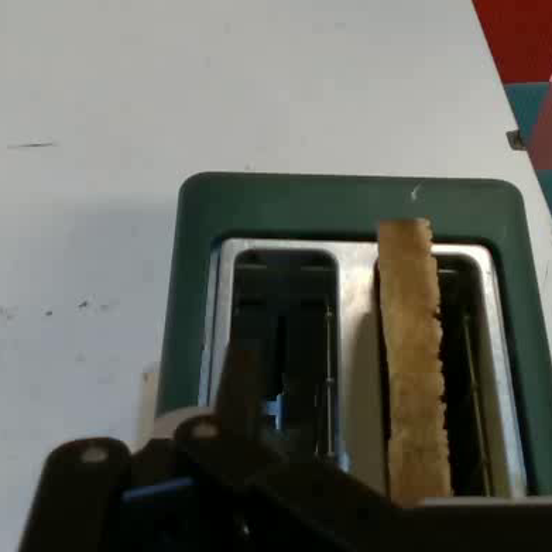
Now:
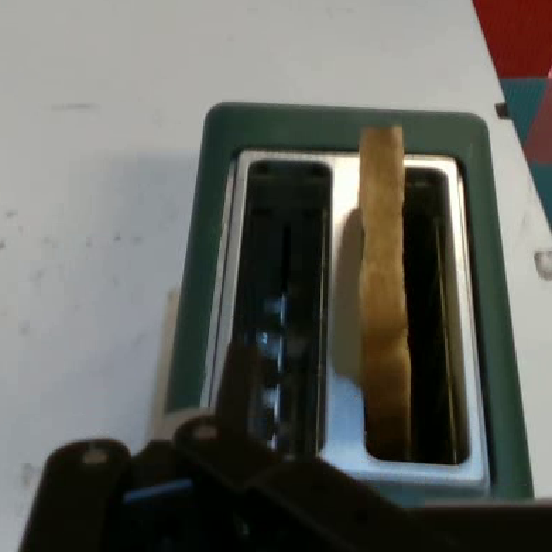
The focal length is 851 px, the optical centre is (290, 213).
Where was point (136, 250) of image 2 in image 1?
[104, 318]
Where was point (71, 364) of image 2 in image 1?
[29, 464]
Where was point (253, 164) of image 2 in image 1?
[239, 254]
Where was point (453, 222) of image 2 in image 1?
[491, 329]
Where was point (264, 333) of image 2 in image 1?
hidden
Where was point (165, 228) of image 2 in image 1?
[138, 289]
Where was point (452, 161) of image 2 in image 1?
[484, 247]
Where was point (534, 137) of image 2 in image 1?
[534, 143]
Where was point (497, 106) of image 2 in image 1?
[509, 134]
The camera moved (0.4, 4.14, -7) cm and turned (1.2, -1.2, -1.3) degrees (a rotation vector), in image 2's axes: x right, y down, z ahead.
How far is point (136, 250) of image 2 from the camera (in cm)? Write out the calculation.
In image 1: (104, 318)
Lens distortion: small
Without the rotation = (104, 318) rotated by (-1.2, 1.2, 1.3) degrees = (120, 332)
Parallax in y = 332 - 250 = 82 px
Pixels from centre = 332 - 213 = 119 px
Depth = (focal length * move down - pixels from centre * move ahead) / parallax = (851 * 4.14 - 119 * (-7)) / 82 = (3523.14 - (-833)) / 82 = 4356.14 / 82 = 53.1 cm
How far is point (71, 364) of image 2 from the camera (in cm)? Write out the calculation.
In image 1: (29, 464)
Lens distortion: small
Without the rotation = (29, 464) rotated by (-1.2, 1.2, 1.3) degrees = (41, 476)
Parallax in y = 476 - 364 = 112 px
Pixels from centre = 476 - 213 = 263 px
Depth = (focal length * move down - pixels from centre * move ahead) / parallax = (851 * 4.14 - 263 * (-7)) / 112 = (3523.14 - (-1841)) / 112 = 5364.14 / 112 = 47.9 cm
